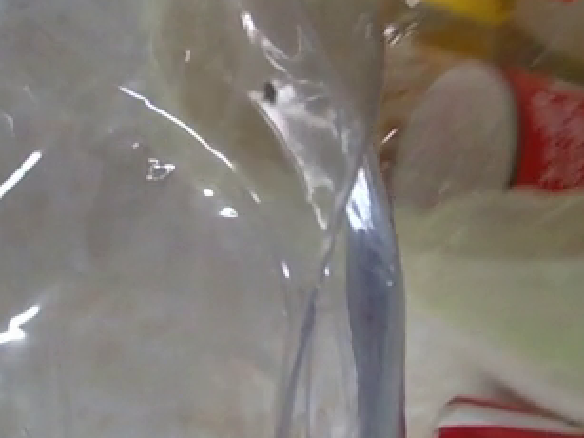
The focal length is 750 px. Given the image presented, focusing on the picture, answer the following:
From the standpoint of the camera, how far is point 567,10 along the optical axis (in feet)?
1.029

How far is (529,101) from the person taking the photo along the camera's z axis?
0.699ft

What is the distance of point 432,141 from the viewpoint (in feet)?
0.686

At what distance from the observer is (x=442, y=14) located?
0.926 ft

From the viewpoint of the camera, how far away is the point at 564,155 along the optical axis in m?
0.208

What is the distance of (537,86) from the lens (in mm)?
219

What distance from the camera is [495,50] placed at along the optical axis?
0.306 metres

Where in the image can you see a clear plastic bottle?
(132, 202)
